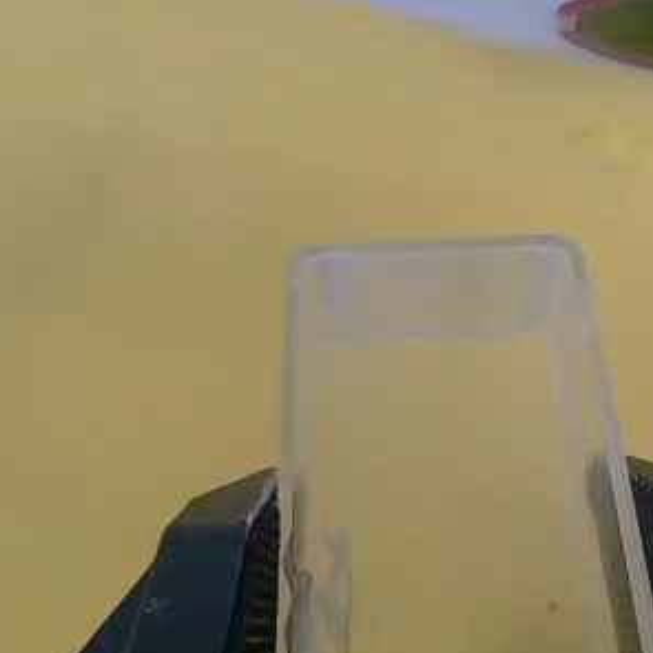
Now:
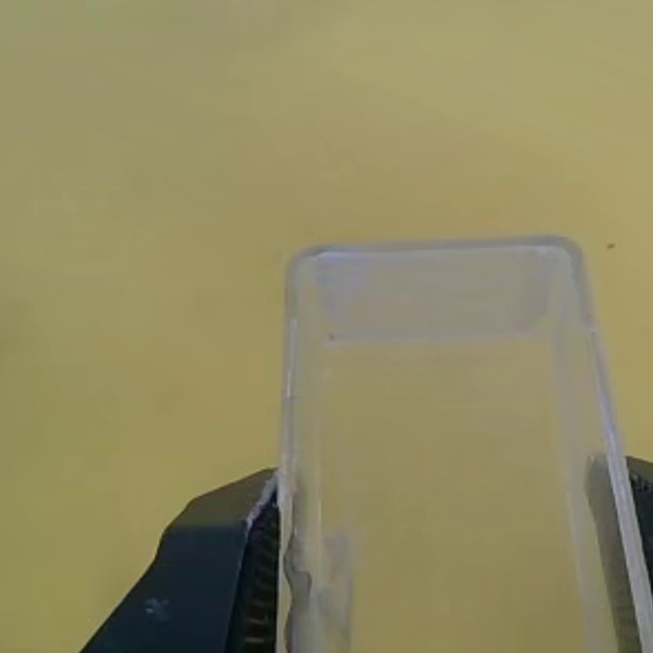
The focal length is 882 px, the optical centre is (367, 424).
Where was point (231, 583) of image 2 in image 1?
on the gripper
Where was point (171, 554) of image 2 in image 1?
on the gripper
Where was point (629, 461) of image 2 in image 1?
on the gripper
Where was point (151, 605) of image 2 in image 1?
on the gripper
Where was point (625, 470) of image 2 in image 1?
on the gripper
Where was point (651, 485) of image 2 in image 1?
on the gripper
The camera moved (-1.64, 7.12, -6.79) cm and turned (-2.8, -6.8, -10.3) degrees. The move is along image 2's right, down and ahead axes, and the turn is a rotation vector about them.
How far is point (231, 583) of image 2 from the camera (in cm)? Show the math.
Same point in image 1: it moves with the camera, so can't triangulate
Estimated depth ≈ 7.0 cm
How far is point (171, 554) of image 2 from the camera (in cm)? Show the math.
Same point in image 1: it moves with the camera, so can't triangulate
Estimated depth ≈ 7.3 cm
